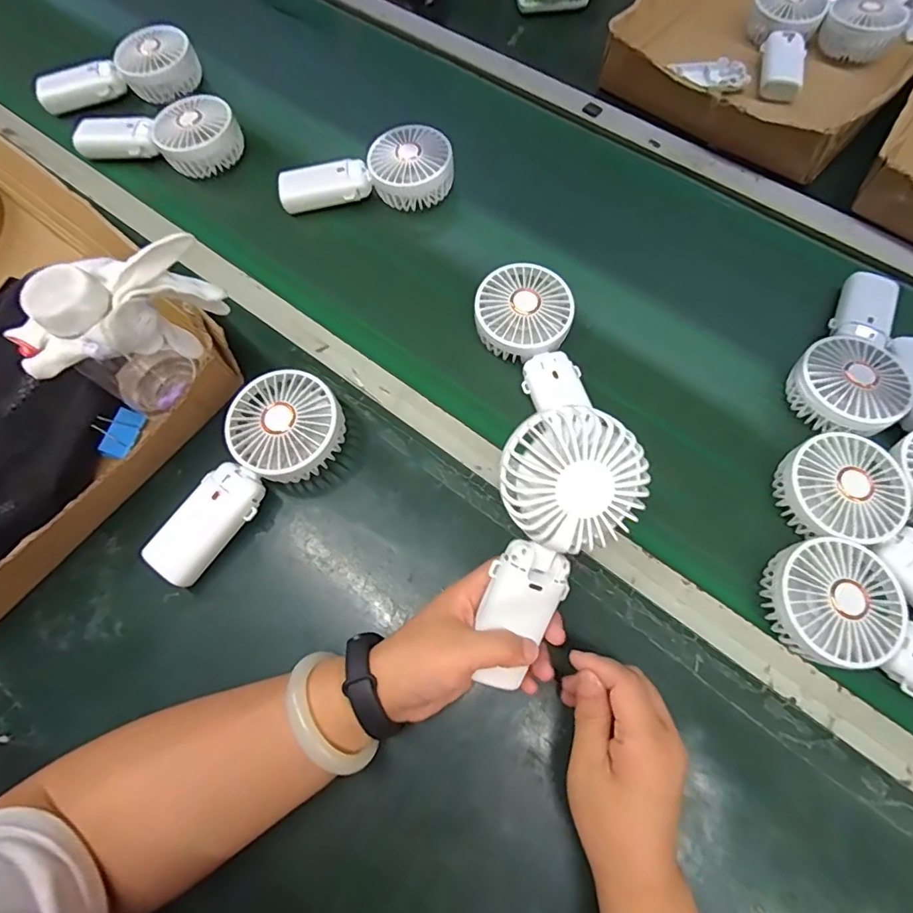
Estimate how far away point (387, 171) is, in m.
0.531
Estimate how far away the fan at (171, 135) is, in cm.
57.9
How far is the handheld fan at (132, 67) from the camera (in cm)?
61.8
